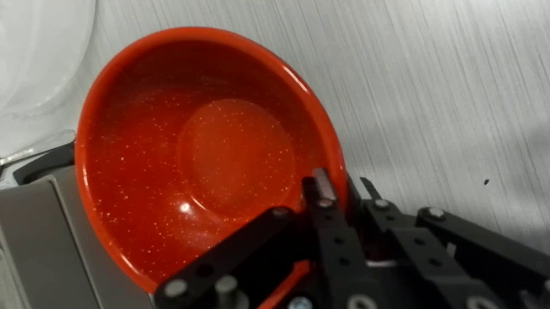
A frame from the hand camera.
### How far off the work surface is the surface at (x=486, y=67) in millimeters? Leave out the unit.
0

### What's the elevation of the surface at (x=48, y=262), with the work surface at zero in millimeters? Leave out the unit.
68

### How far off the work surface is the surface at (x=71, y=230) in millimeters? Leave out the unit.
46

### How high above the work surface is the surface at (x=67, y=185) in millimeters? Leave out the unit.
41

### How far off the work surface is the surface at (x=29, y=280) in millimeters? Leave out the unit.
82

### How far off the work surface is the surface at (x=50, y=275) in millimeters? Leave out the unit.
69

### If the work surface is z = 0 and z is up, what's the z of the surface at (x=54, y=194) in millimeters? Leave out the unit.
48

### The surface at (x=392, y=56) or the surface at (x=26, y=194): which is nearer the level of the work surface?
surface at (x=392, y=56)

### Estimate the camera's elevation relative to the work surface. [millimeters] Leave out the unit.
202

